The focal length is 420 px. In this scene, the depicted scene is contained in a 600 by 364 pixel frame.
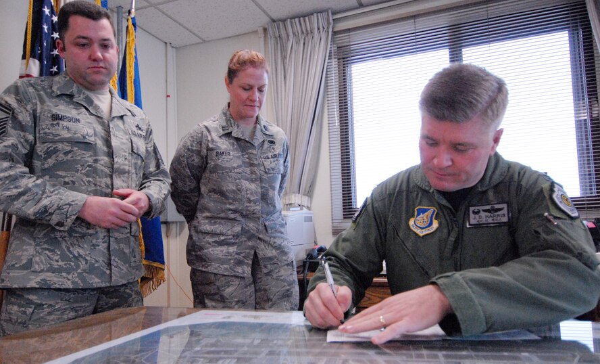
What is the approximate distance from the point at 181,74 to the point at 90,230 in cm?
270

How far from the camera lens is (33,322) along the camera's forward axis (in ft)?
3.99

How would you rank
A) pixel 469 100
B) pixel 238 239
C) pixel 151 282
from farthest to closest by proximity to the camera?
pixel 151 282, pixel 238 239, pixel 469 100

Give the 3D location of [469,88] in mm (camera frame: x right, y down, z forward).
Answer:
(365, -199, 911)

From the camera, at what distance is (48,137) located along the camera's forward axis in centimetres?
135

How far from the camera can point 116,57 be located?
5.08 feet

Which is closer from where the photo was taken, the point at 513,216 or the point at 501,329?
the point at 501,329

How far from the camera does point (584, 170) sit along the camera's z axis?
8.79 ft

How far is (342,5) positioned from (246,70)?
1710 mm

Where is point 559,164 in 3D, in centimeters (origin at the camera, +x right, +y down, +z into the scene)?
(167, -11, 273)

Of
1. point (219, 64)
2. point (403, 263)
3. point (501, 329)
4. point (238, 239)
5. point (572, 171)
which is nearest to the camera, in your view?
point (501, 329)

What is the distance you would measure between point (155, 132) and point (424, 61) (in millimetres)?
2184

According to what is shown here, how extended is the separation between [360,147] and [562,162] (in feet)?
4.39

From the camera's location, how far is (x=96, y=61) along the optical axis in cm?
146

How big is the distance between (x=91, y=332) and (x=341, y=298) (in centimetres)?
53

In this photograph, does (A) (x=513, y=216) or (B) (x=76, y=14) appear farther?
(B) (x=76, y=14)

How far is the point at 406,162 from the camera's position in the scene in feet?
10.1

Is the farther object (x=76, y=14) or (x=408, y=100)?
(x=408, y=100)

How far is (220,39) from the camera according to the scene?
3674mm

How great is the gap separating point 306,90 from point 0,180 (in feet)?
7.62

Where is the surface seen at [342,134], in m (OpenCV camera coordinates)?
(0.33, -0.36, 3.28)

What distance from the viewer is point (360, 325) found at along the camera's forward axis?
0.76 m

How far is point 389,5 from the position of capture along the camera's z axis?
312 cm
